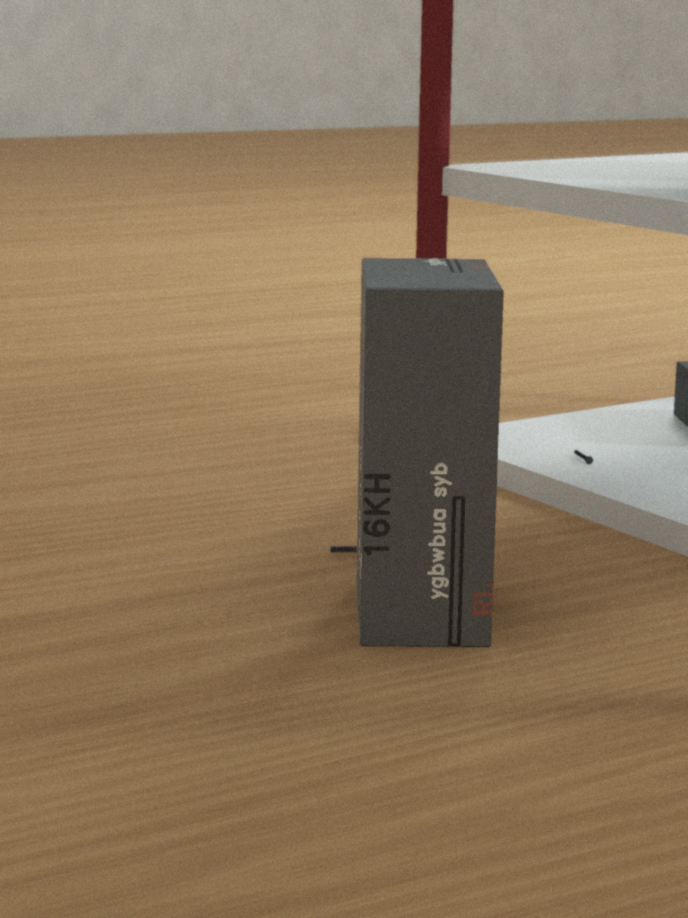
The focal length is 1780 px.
Compute the norm of the vector from the box at (427, 451) to the spot at pixel (351, 387). -> The distance separating the box at (427, 451) and the spot at pixel (351, 387) is roughly 56.9cm.
The spot at pixel (231, 16) and the spot at pixel (655, 758): which is further from the camera? -> Between the spot at pixel (655, 758) and the spot at pixel (231, 16), the one that lies farther from the camera is the spot at pixel (231, 16).
Checking: how far is the spot at pixel (351, 387) from my camera right now? -> From where the picture was taken, the spot at pixel (351, 387) is about 137.1cm away.
Which of the box at (427, 451) or the spot at pixel (670, 427) is the shorter distance from the camera? -> Of the box at (427, 451) and the spot at pixel (670, 427), the camera is closer to the box at (427, 451).
What's the z-distance of the spot at pixel (576, 59) from the camera? -> The depth of the spot at pixel (576, 59) is 426.7cm.
Give me the depth of the spot at pixel (313, 729). -> From the lens, the spot at pixel (313, 729) is about 73.5cm away.
dist the spot at pixel (313, 729) to the spot at pixel (670, 427)? -> The distance separating the spot at pixel (313, 729) and the spot at pixel (670, 427) is roughly 52.2cm.
